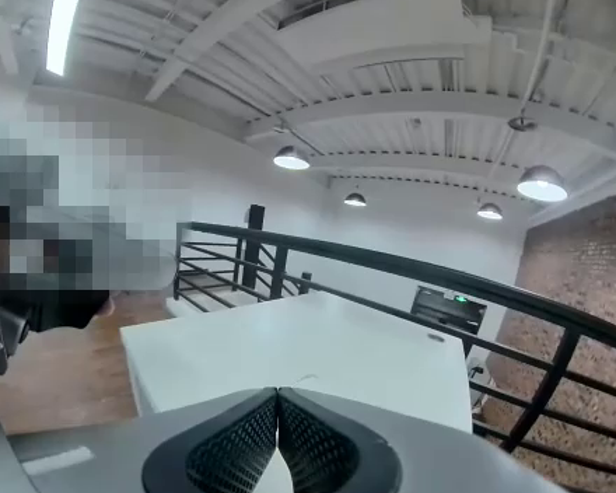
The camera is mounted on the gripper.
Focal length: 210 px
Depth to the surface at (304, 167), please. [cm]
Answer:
Close to 316.7 centimetres.
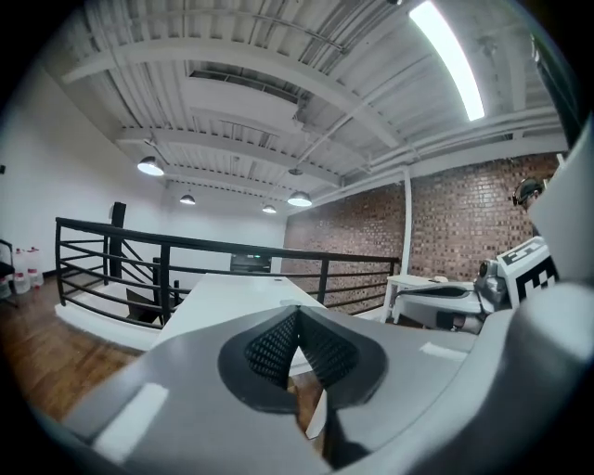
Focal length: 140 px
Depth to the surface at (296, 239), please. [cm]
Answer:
Close to 547.4 centimetres.
